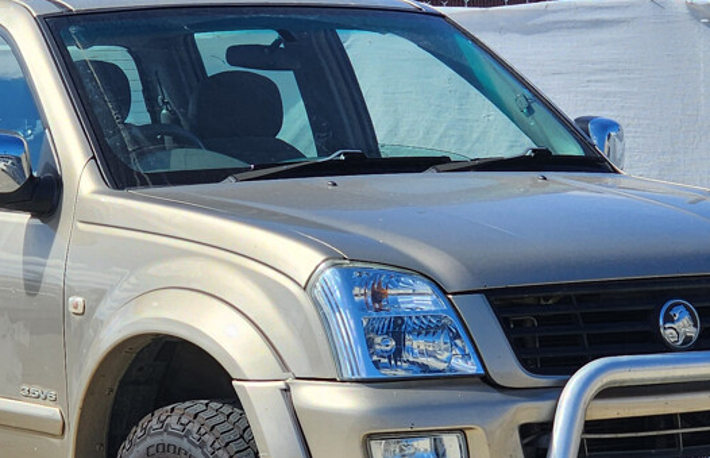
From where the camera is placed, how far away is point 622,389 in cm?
472

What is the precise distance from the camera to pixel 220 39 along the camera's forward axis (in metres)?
5.97

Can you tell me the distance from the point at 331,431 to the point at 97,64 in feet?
5.39

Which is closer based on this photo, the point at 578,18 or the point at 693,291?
the point at 693,291

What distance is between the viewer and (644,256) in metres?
4.92

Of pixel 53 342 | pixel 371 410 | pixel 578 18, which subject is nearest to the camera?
pixel 371 410

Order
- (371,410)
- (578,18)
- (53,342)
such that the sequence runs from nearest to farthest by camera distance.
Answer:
(371,410) → (53,342) → (578,18)

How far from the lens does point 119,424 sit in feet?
18.0

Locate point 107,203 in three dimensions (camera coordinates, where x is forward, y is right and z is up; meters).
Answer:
(5.35, -0.67, 0.07)

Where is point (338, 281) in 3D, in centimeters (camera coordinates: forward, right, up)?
(467, -4, -12)

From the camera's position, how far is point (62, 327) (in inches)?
213

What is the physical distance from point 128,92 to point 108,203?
487 mm

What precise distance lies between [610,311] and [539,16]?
4530mm

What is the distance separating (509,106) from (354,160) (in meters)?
0.83

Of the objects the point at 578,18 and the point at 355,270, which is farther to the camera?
the point at 578,18

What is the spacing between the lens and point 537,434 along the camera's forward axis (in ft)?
15.4

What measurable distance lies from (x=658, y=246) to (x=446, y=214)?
0.53 m

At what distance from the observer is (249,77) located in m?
5.91

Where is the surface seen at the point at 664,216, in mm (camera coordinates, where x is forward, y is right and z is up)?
(5224, 799, 30)

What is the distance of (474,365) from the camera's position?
465 cm

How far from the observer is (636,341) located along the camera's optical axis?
4.86 meters

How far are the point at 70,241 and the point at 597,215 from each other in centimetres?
142

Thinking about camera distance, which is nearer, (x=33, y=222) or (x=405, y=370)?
(x=405, y=370)
